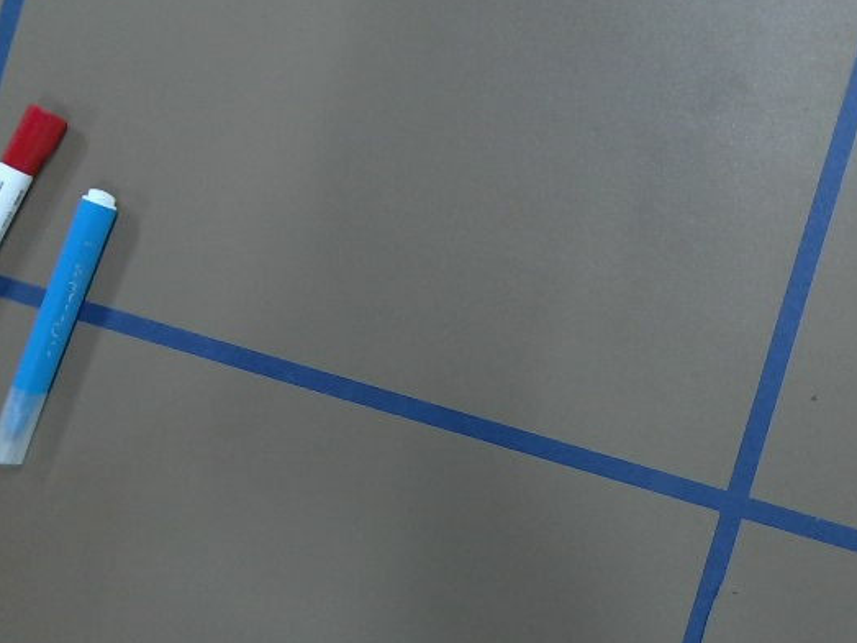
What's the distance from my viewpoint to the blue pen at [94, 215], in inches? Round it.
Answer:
Its depth is about 14 inches.
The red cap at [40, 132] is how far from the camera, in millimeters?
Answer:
Around 351 millimeters.
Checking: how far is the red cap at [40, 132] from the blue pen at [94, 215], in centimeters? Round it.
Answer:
5 centimeters
